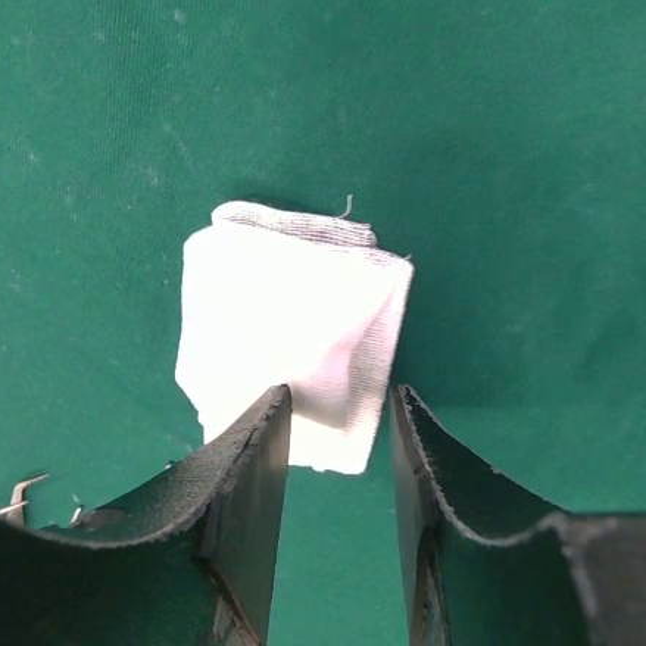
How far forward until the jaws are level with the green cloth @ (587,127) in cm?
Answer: 1.9
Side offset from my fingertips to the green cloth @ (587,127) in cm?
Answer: right 5.1
